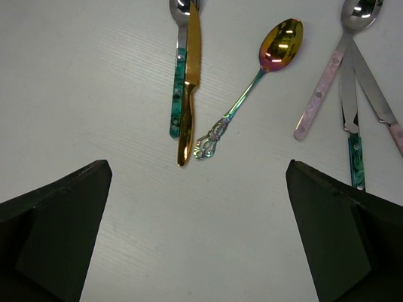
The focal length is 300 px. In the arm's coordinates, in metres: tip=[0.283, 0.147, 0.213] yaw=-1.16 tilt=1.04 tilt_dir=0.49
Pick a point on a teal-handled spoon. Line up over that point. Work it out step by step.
Teal-handled spoon: pixel (177, 89)
Spot straight below the gripper: (222, 174)
Gap right in the image: about -0.054 m
Gap up in the image: about 0.105 m
Image right, in the arm's axes = (cos(yaw), sin(yaw)) = (cos(-1.16), sin(-1.16)) = (0.399, -0.917)
Image up, in the arm's axes = (-sin(yaw), cos(yaw)) = (0.917, 0.399)
Move = gap right * image right + gap up * image up = -0.054 * (0.399, -0.917) + 0.105 * (0.917, 0.399) = (0.075, 0.091) m
Goal = tip + move = (0.283, 0.147) + (0.075, 0.091) = (0.358, 0.238) m
Length of the move = sqrt(0.075^2 + 0.091^2) = 0.118 m
Lined up before moving (within 0.02 m)? 0.118 >= 0.02, so no
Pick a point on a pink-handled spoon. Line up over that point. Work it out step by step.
Pink-handled spoon: pixel (331, 77)
Spot straight below the gripper: (222, 174)
Gap right in the image: about 0.131 m
Gap up in the image: about 0.112 m
Image right, in the arm's axes = (cos(yaw), sin(yaw)) = (cos(-1.16), sin(-1.16)) = (0.399, -0.917)
Image up, in the arm's axes = (-sin(yaw), cos(yaw)) = (0.917, 0.399)
Move = gap right * image right + gap up * image up = 0.131 * (0.399, -0.917) + 0.112 * (0.917, 0.399) = (0.155, -0.075) m
Goal = tip + move = (0.283, 0.147) + (0.155, -0.075) = (0.438, 0.072) m
Length of the move = sqrt(0.155^2 + (-0.075)^2) = 0.172 m
Lined up before moving (within 0.02 m)? 0.172 >= 0.02, so no
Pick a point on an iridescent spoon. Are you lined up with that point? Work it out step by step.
Iridescent spoon: pixel (280, 45)
Spot straight below the gripper: (222, 174)
Gap right in the image: about 0.072 m
Gap up in the image: about 0.148 m
Image right, in the arm's axes = (cos(yaw), sin(yaw)) = (cos(-1.16), sin(-1.16)) = (0.399, -0.917)
Image up, in the arm's axes = (-sin(yaw), cos(yaw)) = (0.917, 0.399)
Move = gap right * image right + gap up * image up = 0.072 * (0.399, -0.917) + 0.148 * (0.917, 0.399) = (0.164, -0.007) m
Goal = tip + move = (0.283, 0.147) + (0.164, -0.007) = (0.447, 0.140) m
Length of the move = sqrt(0.164^2 + (-0.007)^2) = 0.164 m
Lined up (within 0.02 m)? 0.164 >= 0.02, so no
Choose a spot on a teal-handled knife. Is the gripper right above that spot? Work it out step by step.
Teal-handled knife: pixel (350, 107)
Spot straight below the gripper: (222, 174)
Gap right in the image: about 0.151 m
Gap up in the image: about 0.076 m
Image right, in the arm's axes = (cos(yaw), sin(yaw)) = (cos(-1.16), sin(-1.16)) = (0.399, -0.917)
Image up, in the arm's axes = (-sin(yaw), cos(yaw)) = (0.917, 0.399)
Move = gap right * image right + gap up * image up = 0.151 * (0.399, -0.917) + 0.076 * (0.917, 0.399) = (0.130, -0.108) m
Goal = tip + move = (0.283, 0.147) + (0.130, -0.108) = (0.413, 0.039) m
Length of the move = sqrt(0.130^2 + (-0.108)^2) = 0.169 m
Lined up (within 0.02 m)? 0.169 >= 0.02, so no
